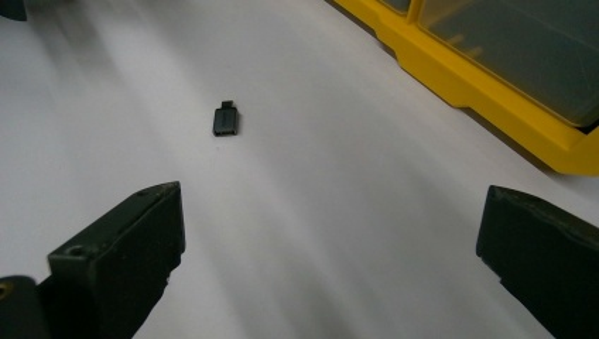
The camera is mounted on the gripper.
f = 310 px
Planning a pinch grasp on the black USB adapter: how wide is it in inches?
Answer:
around 0.6 inches
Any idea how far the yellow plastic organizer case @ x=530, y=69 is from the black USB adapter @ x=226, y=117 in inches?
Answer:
around 6.8 inches
